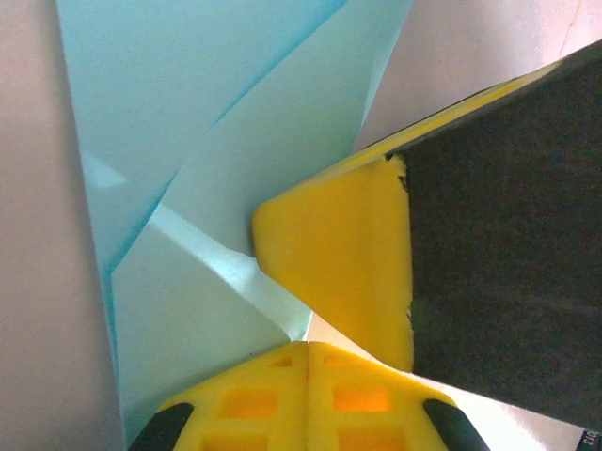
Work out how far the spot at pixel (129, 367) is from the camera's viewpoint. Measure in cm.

Depth: 6.9 cm.

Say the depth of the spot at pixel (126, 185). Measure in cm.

Maybe 6.6 cm.

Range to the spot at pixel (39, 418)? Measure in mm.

It's about 61 mm away.

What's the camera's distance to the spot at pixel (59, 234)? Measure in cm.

6.0 cm or so.

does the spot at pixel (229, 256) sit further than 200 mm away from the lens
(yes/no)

no

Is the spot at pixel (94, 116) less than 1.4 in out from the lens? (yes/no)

no

